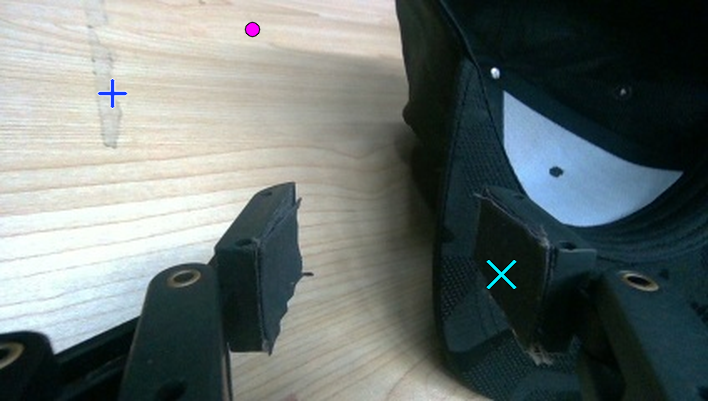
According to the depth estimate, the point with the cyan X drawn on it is 3.5 in from the camera.
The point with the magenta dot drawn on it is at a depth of 9.9 in.
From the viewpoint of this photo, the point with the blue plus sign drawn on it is 6.9 in away.
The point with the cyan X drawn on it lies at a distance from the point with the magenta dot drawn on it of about 9.4 in.
